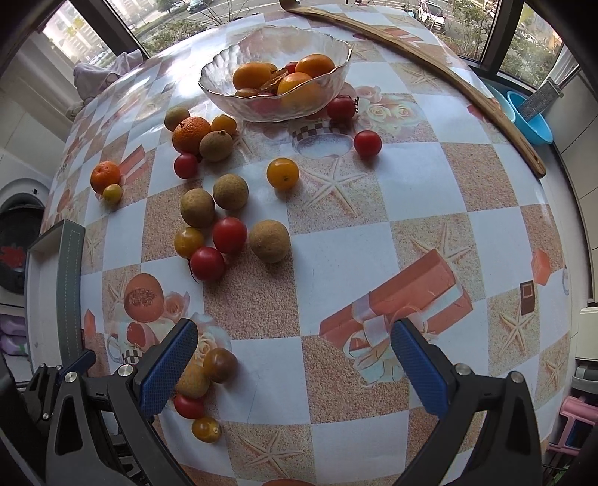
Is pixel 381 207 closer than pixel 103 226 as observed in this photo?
Yes

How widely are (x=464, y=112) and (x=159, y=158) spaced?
1.019 ft

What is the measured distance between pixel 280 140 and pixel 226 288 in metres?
0.121

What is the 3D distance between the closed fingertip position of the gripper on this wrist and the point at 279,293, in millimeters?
21

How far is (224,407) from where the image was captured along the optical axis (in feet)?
0.433

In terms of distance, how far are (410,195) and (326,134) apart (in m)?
0.080

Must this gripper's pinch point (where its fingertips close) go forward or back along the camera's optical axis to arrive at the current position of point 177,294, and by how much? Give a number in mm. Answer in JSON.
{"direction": "forward", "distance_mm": 26}

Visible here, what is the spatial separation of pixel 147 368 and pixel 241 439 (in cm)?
11.1

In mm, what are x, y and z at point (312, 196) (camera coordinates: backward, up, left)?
(-152, 40, -13)

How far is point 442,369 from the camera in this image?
6.4cm

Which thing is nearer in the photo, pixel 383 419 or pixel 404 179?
pixel 383 419

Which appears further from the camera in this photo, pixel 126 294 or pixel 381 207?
pixel 126 294

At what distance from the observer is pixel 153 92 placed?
0.760ft

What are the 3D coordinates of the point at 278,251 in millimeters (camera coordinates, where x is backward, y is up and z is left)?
(-131, 3, 8)

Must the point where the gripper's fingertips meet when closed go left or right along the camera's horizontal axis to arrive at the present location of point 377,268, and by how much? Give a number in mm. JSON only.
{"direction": "right", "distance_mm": 51}

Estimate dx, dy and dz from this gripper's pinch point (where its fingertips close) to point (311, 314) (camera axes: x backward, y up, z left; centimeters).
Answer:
(-0.7, 0.1, -1.0)

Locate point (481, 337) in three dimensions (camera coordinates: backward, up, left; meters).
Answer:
(-0.111, -0.056, -0.130)

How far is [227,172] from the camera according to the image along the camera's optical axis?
169 mm

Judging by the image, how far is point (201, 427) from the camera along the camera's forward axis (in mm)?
116

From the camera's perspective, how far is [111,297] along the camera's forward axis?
16.7 centimetres

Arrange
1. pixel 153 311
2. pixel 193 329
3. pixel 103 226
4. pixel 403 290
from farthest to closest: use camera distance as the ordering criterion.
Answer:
pixel 103 226 → pixel 153 311 → pixel 403 290 → pixel 193 329

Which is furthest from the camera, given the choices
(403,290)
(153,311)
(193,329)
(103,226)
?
(103,226)

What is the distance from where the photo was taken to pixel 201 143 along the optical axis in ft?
0.503

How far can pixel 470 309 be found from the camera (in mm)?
117

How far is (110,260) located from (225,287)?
14.0cm

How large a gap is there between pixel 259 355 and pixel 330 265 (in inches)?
2.88

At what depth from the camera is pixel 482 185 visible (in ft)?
0.428
